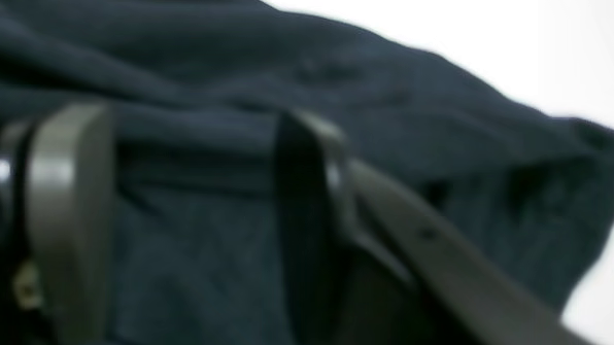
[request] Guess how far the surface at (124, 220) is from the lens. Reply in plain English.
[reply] Close to 14.7cm.
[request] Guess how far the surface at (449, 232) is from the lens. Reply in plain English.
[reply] About 8.5cm.
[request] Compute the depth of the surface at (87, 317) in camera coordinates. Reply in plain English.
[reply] Around 8.6cm.
